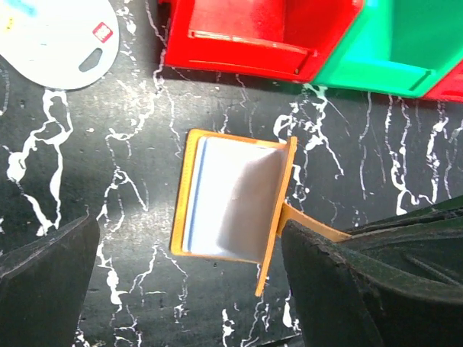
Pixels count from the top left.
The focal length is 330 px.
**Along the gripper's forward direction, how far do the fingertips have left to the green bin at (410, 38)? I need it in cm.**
About 21.5 cm.

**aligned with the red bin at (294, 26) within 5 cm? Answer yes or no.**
No.

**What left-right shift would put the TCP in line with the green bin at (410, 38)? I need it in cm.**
20.4 cm right.

